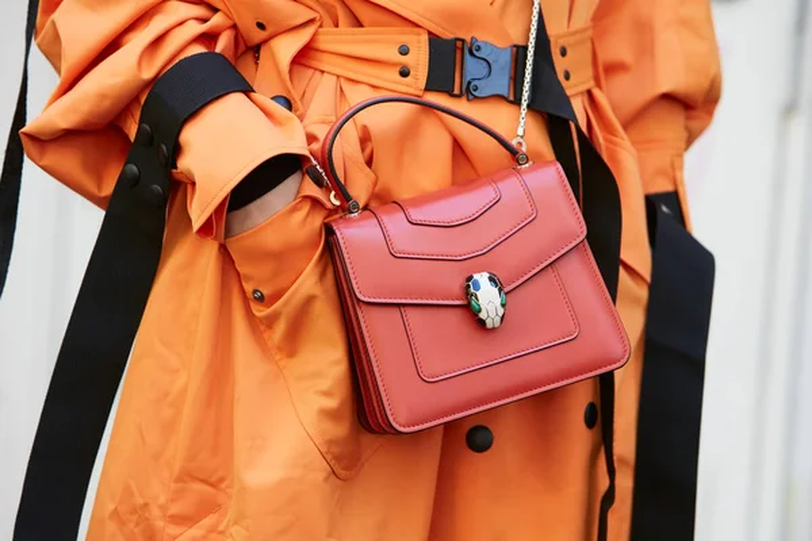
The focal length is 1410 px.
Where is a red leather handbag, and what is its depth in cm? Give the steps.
Location: (468, 291)
Edges: (339, 280), (615, 310)
Size in pixels = √((615 − 339)² + (310 − 280)²) = 278 px
Actual size ≈ 21.0 cm
Distance from the camera = focal length × actual size / size in pixels = 1410 × 21.0 / 278 = 106.5 cm
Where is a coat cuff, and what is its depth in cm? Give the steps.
Location: (230, 152)
Edges: (188, 211), (272, 102)
Size in pixels = √((272 − 188)² + (211 − 102)²) = 138 px
Actual size ≈ 10.3 cm
Distance from the camera = focal length × actual size / size in pixels = 1410 × 10.3 / 138 = 105.2 cm
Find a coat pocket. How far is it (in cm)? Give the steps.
Location: (305, 329)
Edges: (275, 215), (348, 478)
Size in pixels = √((348 − 275)² + (478 − 215)²) = 273 px
Actual size ≈ 20.6 cm
Distance from the camera = focal length × actual size / size in pixels = 1410 × 20.6 / 273 = 106.4 cm
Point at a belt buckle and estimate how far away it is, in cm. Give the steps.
Location: (486, 69)
Edges: (474, 37), (491, 95)
Size in pixels = √((491 − 474)² + (95 − 37)²) = 60 px
Actual size ≈ 4.9 cm
Distance from the camera = focal length × actual size / size in pixels = 1410 × 4.9 / 60 = 115.2 cm
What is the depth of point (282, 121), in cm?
107.7
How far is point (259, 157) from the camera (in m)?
1.034
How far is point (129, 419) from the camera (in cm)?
113.9
